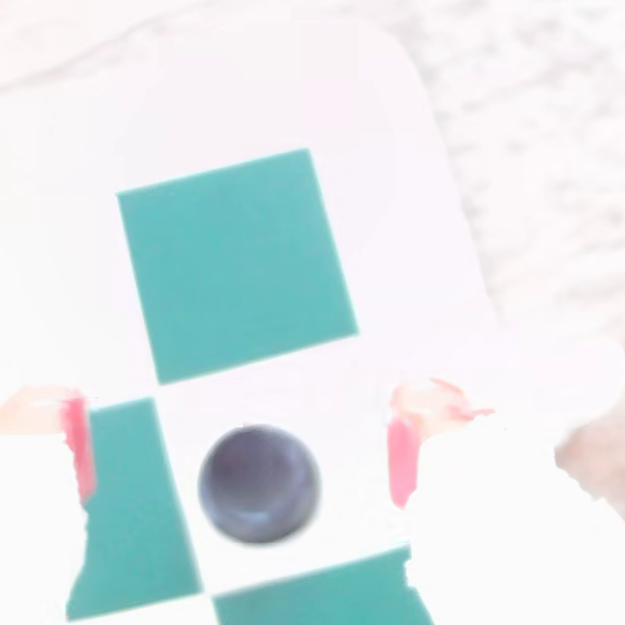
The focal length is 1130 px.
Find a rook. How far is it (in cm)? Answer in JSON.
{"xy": [258, 484], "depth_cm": 17.2}
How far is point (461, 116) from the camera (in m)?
0.211
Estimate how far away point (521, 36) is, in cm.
21.6
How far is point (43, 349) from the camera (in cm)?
19.7
